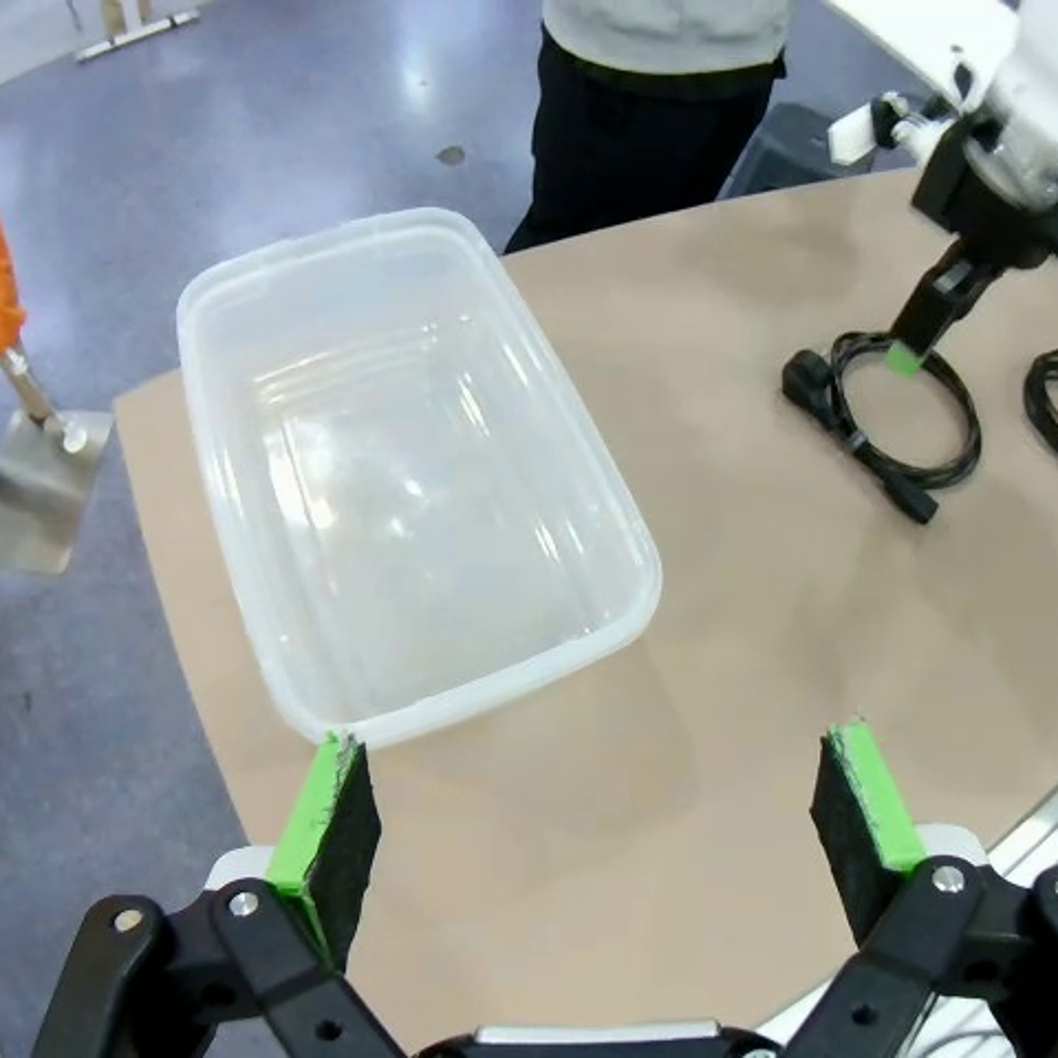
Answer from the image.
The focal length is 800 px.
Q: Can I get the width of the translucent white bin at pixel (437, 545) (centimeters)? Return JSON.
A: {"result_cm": 21.3}
